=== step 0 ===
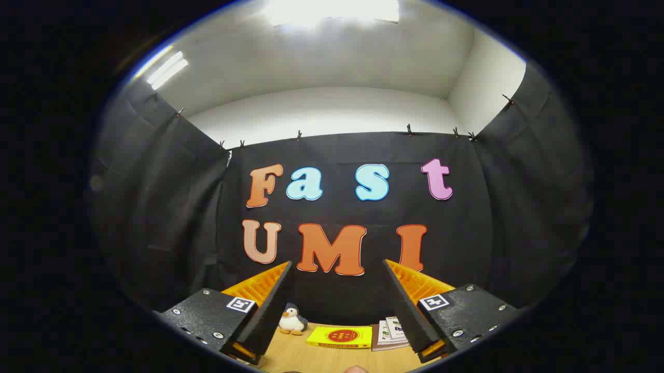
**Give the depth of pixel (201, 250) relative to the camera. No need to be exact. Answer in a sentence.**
The distance between the lens and pixel (201, 250) is 871mm.

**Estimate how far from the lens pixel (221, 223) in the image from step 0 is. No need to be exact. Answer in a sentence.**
The camera is separated from pixel (221, 223) in the image from step 0 by 1071mm.

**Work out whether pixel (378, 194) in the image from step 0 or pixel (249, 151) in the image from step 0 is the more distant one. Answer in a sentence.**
Between pixel (378, 194) in the image from step 0 and pixel (249, 151) in the image from step 0, the one lying at greater depth is pixel (249, 151) in the image from step 0.

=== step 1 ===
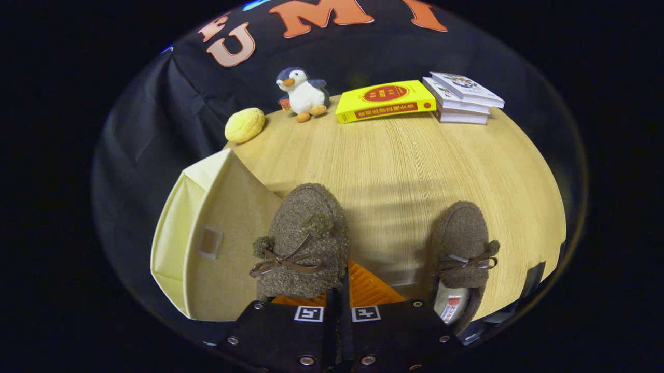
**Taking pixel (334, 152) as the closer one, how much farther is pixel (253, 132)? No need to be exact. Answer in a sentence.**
Subtracting the depth of pixel (334, 152) from that of pixel (253, 132) gives 160mm.

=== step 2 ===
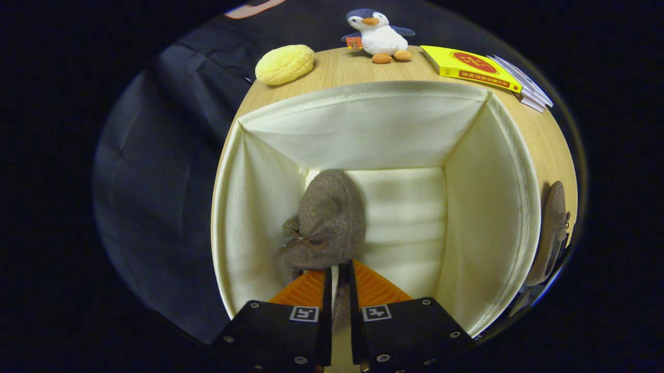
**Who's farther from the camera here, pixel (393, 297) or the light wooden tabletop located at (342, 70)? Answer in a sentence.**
Checking pixel (393, 297) against the light wooden tabletop located at (342, 70), the farther from the camera turns out to be the light wooden tabletop located at (342, 70).

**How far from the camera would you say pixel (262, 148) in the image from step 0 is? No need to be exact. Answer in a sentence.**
Relative to the camera, pixel (262, 148) in the image from step 0 sits at a depth of 1236mm.

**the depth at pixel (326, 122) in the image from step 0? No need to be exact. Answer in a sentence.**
Along the camera's viewing axis, pixel (326, 122) in the image from step 0 is 1549mm out.

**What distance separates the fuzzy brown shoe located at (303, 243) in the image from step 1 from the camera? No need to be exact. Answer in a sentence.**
From where the picture was taken, the fuzzy brown shoe located at (303, 243) in the image from step 1 is about 112mm away.

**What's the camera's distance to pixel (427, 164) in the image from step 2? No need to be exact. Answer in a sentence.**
In camera coordinates, pixel (427, 164) in the image from step 2 has a depth of 199mm.

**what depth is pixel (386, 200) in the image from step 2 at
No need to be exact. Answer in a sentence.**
The z-distance from the camera to pixel (386, 200) in the image from step 2 is 219mm.

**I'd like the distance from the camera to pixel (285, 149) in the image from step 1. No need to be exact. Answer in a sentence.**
The image puts pixel (285, 149) in the image from step 1 at a depth of 438mm.

